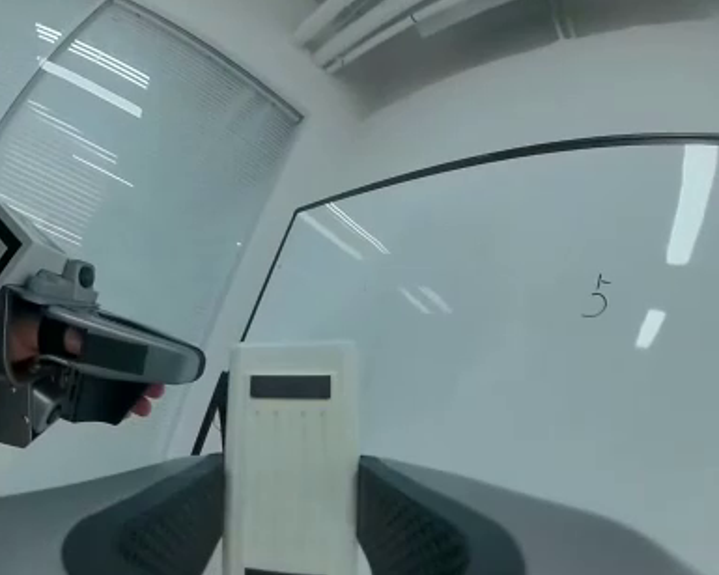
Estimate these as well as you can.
How distant is the point at 169,111 from the white eraser @ 292,471?
Answer:
~1373 mm
How far away from the viewer does the white eraser @ 292,471 sit?
Answer:
~94 mm
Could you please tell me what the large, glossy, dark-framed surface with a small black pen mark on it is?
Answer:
It is a whiteboard.
Of the point at 75,116 and the point at 475,191, which has the smaller depth?
Answer:
The point at 475,191
How far from the camera would you say the point at 464,200 is?
Answer:
~502 mm
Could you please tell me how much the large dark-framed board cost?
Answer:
I can't tell from the photo.
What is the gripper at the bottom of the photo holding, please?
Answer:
A whitish rectangular block
